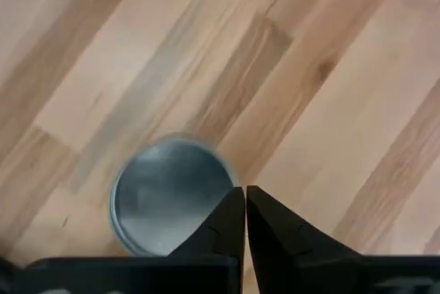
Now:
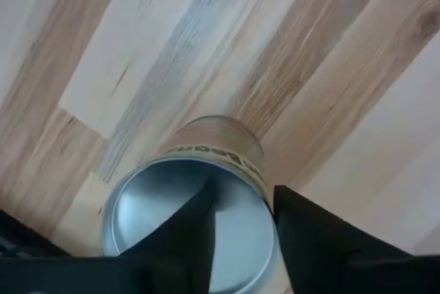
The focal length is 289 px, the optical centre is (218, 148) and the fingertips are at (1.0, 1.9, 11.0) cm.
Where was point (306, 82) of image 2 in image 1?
[245, 107]
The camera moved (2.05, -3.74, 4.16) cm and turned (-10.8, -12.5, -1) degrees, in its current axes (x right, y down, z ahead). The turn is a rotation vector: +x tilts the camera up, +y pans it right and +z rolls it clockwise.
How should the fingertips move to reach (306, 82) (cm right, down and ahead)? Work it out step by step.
Same point in image 1: (245, 107)
Lens distortion: small
Corrected for the turn = (245, 107) rotated by (10.8, 12.5, 1) degrees = (315, 47)
Parallax in y = 47 - 82 = -35 px
Pixels from centre = 47 - 148 = -101 px
Depth = (focal length * move down - pixels from centre * move ahead) / parallax = (289 * (-3.74) - (-101) * 4.16) / (-35) = (-1080.86 - (-420.16)) / (-35) = -660.7 / (-35) = 18.9 cm
Right of the camera = (x - centre x) * depth / focal length = (306 - 218) * 18.9 / 289 = 5.8 cm
Down from the camera = (y - centre y) * depth / focal length = (82 - 148) * 18.9 / 289 = -4.3 cm
Offset = (right, down, depth) - fingertips = (5.8, -4.3, 18.9) - (1.0, 1.9, 11.0) = (4.8, -6.2, 7.9) cm
Between the fingers? no
